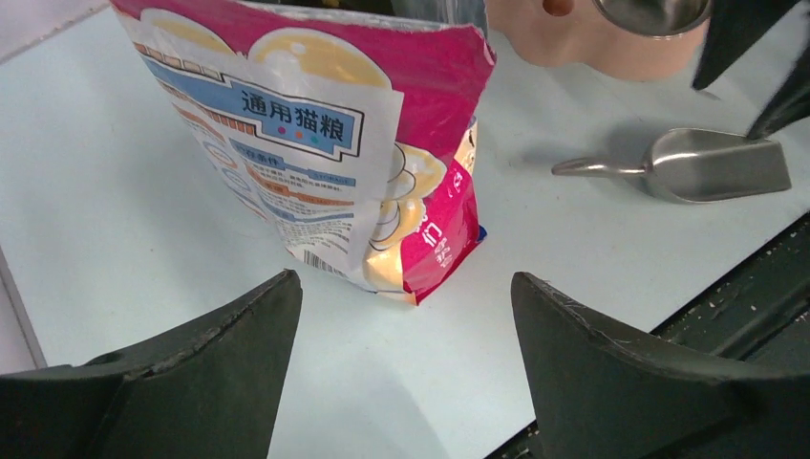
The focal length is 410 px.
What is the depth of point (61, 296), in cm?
43.8
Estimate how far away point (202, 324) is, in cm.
9.5
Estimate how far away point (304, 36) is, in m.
0.150
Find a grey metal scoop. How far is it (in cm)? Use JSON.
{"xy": [704, 166], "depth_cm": 43.1}
